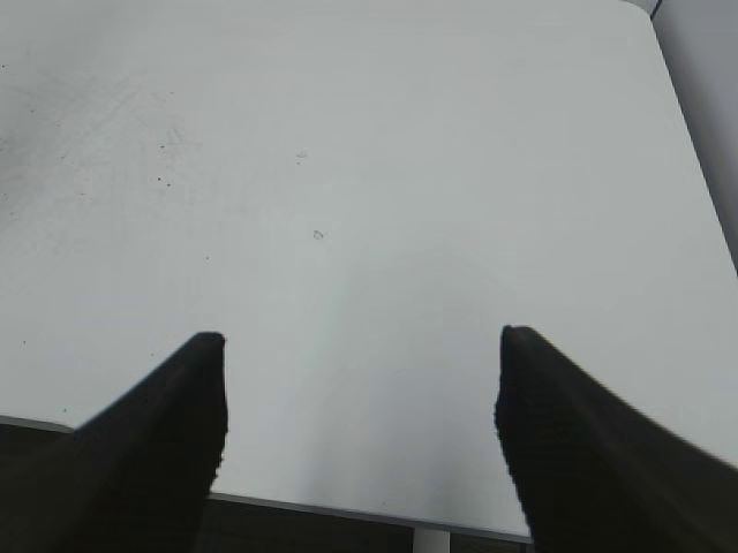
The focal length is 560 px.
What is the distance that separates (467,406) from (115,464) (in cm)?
29.8

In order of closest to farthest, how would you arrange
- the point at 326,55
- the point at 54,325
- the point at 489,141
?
the point at 54,325
the point at 489,141
the point at 326,55

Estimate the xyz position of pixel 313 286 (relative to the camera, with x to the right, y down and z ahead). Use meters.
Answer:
(-0.040, 0.021, 0.389)

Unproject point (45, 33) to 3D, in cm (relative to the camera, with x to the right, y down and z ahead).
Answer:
(-29.9, -20.3, 52.2)

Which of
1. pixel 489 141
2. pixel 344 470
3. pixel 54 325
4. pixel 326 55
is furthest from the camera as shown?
pixel 326 55

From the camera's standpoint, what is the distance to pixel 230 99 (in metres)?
0.493

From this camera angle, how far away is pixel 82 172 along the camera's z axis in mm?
429

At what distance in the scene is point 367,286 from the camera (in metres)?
0.393

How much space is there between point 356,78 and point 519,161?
16.9cm

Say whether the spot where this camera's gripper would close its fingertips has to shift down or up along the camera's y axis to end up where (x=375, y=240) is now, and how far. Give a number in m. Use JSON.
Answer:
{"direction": "up", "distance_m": 0.037}

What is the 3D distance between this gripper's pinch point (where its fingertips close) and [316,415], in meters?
0.229

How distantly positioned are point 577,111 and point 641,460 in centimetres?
50.7

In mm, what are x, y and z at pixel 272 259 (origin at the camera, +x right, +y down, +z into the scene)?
(-70, 3, 399)

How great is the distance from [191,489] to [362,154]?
0.391m

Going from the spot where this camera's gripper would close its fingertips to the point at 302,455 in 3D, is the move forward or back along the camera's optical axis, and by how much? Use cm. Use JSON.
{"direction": "forward", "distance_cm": 20.1}

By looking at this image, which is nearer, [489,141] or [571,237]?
[571,237]

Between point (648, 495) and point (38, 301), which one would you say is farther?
point (38, 301)

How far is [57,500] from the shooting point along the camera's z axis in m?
0.065

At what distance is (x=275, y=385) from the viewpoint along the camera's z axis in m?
0.345

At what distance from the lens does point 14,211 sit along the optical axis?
40.3 centimetres

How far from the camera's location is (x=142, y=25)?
543 millimetres

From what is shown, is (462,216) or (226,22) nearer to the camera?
(462,216)

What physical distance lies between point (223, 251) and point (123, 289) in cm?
6.8

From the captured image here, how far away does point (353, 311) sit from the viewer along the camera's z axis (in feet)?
1.248

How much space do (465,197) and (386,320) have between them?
0.435ft

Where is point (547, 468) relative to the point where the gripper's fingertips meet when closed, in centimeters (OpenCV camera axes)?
(3.0, 1.0, -2.6)

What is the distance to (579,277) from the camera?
1.360 ft
